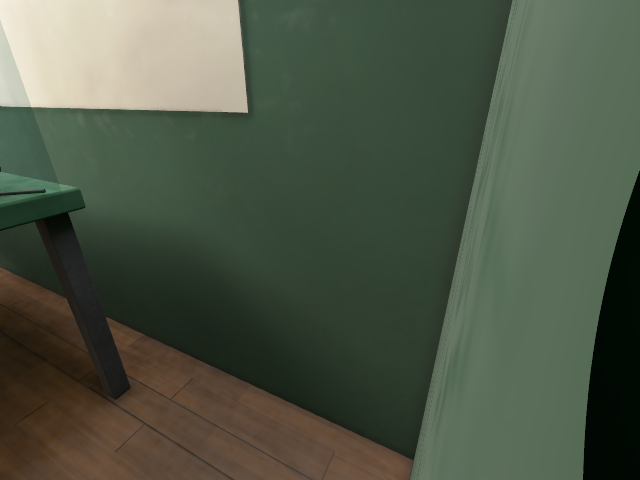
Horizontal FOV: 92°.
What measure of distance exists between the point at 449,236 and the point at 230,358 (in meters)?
0.92

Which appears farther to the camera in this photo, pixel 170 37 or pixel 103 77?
pixel 103 77

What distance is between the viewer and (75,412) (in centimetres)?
105.2

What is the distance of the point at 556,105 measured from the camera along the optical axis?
0.03 metres

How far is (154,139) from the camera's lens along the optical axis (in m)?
0.89

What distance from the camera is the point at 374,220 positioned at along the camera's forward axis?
68.0cm

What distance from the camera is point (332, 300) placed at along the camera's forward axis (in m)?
0.82

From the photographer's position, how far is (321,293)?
0.83 metres

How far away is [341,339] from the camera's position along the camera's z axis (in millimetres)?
861

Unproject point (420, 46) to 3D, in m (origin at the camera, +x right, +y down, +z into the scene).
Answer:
(0.171, -0.329, 0.522)

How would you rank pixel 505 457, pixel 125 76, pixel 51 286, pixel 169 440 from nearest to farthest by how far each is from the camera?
pixel 505 457
pixel 125 76
pixel 169 440
pixel 51 286

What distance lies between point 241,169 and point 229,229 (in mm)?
193

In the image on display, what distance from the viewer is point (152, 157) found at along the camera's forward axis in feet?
3.04

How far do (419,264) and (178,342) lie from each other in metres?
1.08

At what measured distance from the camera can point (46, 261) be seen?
1.58 m

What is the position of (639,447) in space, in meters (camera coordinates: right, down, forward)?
(0.090, 0.058, 0.086)

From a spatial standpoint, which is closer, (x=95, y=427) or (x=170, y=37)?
(x=170, y=37)

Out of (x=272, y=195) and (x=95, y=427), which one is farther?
(x=95, y=427)

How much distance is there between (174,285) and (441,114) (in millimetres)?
1035

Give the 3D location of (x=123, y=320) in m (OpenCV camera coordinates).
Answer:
(-0.923, 0.378, 1.441)

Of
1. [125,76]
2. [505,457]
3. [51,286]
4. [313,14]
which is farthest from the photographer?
[51,286]

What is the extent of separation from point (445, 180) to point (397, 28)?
278 mm

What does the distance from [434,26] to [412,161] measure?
0.22 meters
